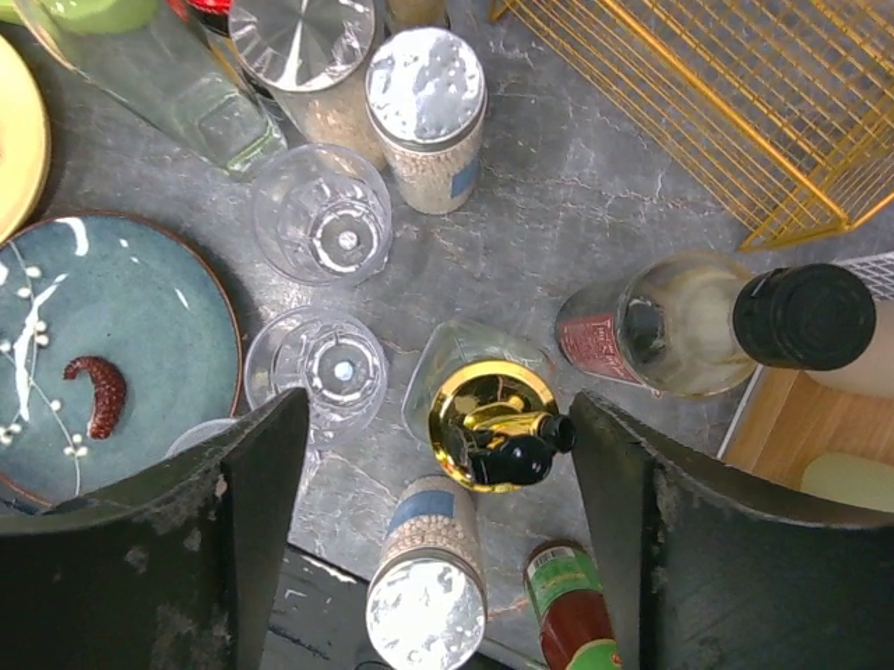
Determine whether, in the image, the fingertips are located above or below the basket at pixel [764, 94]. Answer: In the image, the fingertips are below the basket at pixel [764, 94].
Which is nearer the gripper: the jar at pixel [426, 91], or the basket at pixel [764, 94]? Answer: closer: the jar
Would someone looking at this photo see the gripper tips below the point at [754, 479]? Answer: Nope.
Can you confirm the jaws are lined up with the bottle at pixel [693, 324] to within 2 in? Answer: Nope.
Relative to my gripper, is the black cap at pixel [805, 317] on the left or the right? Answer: Right, no doubt.
